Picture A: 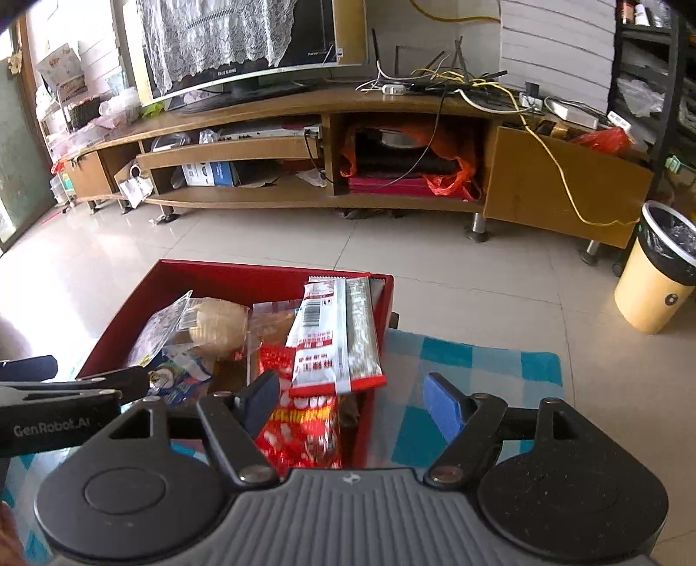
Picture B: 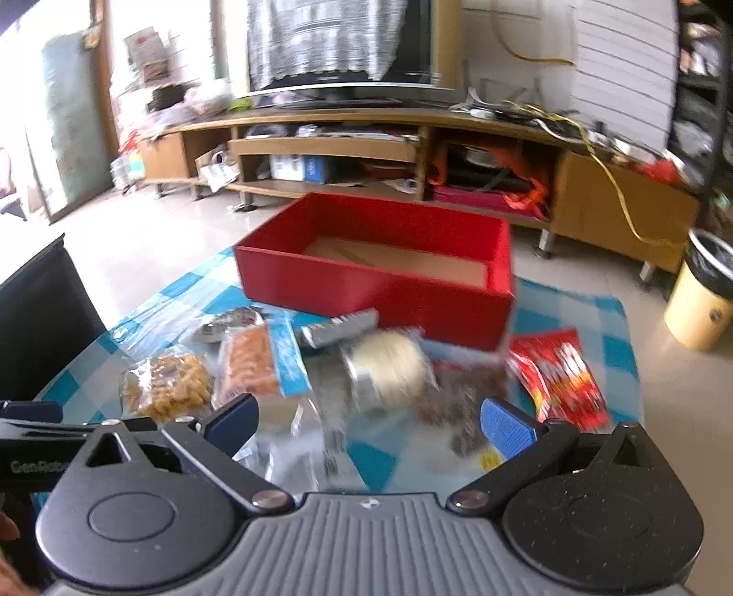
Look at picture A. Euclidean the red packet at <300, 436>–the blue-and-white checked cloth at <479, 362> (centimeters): 21.0
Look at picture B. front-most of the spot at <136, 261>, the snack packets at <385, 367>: snack packets at <385, 367>
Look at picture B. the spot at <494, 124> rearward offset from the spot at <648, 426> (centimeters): 25.4
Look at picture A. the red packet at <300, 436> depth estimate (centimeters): 18.5
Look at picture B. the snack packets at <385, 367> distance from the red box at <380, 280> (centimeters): 8.9
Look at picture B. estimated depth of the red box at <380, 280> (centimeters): 30.3
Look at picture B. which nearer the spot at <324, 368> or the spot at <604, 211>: spot at <324, 368>
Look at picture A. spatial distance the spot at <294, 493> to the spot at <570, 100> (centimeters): 116.8
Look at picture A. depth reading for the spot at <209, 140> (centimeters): 79.0
